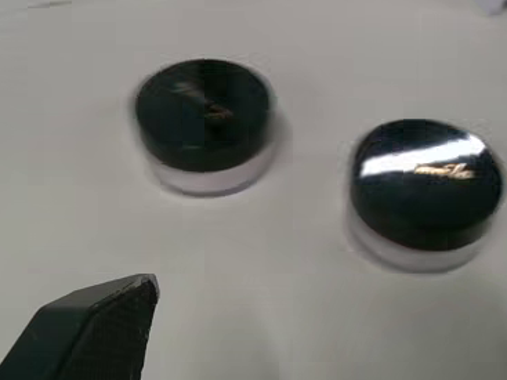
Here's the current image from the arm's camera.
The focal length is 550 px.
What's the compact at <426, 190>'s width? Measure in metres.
Looks like 0.050 metres.
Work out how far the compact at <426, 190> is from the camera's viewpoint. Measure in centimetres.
18.2 centimetres or so.
